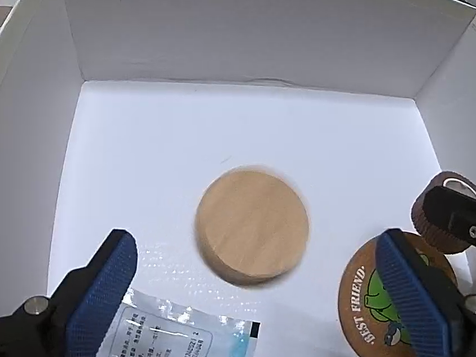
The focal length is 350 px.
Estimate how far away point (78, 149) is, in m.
0.221
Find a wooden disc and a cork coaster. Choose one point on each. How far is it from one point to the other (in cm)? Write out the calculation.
Wooden disc: at (251, 226), depth ≈ 19.6 cm
Cork coaster: at (374, 330), depth ≈ 17.8 cm
Difference in the image plane ≈ 9.9 cm
Depth difference = 19.6 − 17.8 = 1.8 cm
Distance = √(difference in the image plane² + depth difference²) = √(9.9² + 1.8²) = 10.1 cm
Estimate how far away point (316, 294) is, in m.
0.193
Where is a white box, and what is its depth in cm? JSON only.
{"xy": [139, 73], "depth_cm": 25.1}
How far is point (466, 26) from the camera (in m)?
0.230
